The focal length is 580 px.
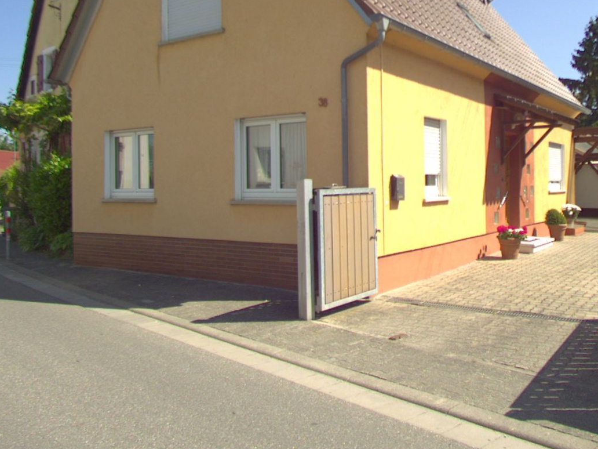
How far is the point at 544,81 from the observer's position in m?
14.3

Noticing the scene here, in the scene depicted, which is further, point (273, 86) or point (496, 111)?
point (496, 111)

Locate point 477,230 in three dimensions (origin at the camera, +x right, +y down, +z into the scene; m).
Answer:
(3.27, 0.13, 10.33)

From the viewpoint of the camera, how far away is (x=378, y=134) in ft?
25.1

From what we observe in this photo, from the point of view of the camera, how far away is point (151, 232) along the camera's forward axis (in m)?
10.5

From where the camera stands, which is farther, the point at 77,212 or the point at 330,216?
the point at 77,212

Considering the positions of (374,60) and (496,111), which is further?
(496,111)

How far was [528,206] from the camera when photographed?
12.7 metres

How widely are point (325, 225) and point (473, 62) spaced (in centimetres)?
451

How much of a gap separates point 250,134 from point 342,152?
2.15 meters

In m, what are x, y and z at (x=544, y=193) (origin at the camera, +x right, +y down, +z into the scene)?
(6.11, -0.73, 13.69)

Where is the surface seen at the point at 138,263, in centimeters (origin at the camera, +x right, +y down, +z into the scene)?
(-276, 64, 1075)

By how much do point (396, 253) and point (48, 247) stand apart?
9.39 meters

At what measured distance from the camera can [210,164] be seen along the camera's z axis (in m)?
9.48

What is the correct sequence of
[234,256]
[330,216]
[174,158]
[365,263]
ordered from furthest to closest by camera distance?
[174,158], [234,256], [365,263], [330,216]

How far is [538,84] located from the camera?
12900mm

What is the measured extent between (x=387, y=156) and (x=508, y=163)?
16.1 feet

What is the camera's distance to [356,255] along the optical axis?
7053mm

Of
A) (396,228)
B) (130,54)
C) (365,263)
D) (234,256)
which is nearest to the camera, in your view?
(365,263)

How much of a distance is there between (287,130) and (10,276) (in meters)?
6.52

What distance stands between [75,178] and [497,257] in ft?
27.5

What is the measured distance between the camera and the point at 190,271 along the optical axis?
986 cm

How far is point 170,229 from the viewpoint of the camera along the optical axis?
10118 mm
